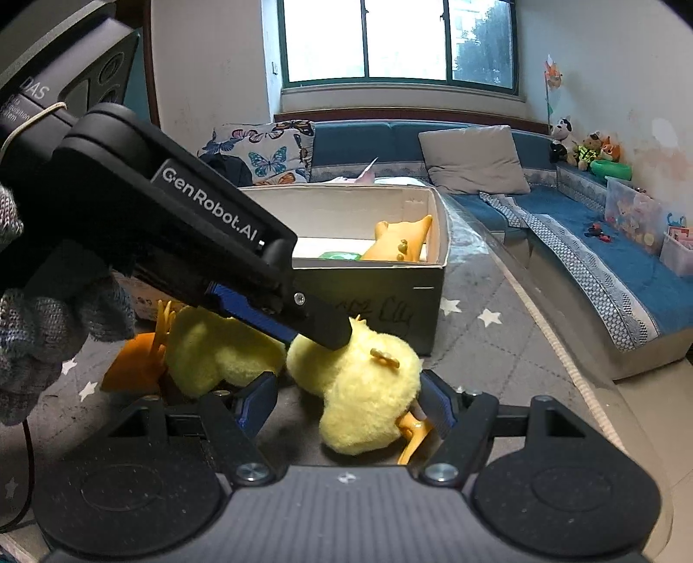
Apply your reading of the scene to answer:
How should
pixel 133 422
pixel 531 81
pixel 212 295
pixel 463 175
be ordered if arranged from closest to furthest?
1. pixel 133 422
2. pixel 212 295
3. pixel 463 175
4. pixel 531 81

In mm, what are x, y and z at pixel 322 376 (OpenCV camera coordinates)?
(-11, 38, 159)

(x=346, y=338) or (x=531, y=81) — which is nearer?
(x=346, y=338)

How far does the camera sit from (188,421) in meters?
0.08

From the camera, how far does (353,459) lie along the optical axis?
0.535 feet

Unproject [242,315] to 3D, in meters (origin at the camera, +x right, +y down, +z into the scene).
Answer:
(-0.055, 0.008, 0.170)

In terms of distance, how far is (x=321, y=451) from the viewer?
0.551 ft

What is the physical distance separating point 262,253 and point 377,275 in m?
0.10

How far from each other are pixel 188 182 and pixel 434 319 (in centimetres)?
16.8

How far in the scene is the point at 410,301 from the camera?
0.20 metres

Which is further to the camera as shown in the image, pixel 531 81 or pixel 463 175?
pixel 531 81

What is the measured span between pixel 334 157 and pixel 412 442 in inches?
74.50

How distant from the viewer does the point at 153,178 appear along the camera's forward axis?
7.1 centimetres

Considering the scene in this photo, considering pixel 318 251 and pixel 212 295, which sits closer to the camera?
pixel 212 295

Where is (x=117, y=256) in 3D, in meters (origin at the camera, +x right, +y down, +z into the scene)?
(-0.084, -0.017, 0.097)

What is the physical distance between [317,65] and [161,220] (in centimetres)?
281.0

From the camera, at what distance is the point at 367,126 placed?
1.71m

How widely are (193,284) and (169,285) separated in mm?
13

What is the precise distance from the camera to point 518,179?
160.6cm

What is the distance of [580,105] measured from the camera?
1.43 m

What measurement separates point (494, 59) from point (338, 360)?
10.436 feet

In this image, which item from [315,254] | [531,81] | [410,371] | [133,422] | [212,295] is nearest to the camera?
[133,422]

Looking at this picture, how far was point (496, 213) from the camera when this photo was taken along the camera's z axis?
1356 mm
